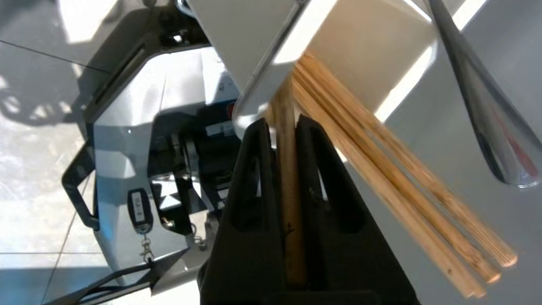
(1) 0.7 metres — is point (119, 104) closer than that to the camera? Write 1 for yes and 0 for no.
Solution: 1
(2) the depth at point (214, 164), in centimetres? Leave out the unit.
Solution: 66.7
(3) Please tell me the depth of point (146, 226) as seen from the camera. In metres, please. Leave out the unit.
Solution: 0.434
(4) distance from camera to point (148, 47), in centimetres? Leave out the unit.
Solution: 46.7
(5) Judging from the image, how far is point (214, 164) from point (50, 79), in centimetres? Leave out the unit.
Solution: 36.6
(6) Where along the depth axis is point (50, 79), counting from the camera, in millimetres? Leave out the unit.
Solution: 641
